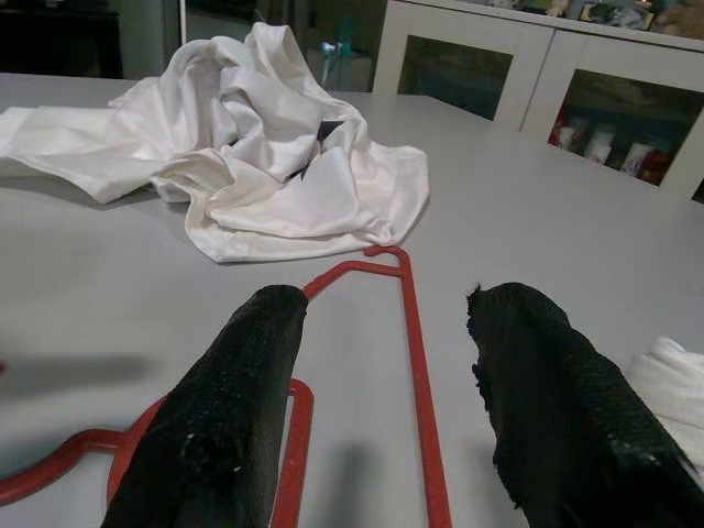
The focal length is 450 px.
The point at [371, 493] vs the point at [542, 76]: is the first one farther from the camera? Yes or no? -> no
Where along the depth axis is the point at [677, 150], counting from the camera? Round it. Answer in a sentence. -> It's 0.96m away.
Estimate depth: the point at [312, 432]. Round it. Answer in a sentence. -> The depth is 0.18m.
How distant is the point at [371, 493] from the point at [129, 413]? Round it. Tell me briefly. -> 0.10m
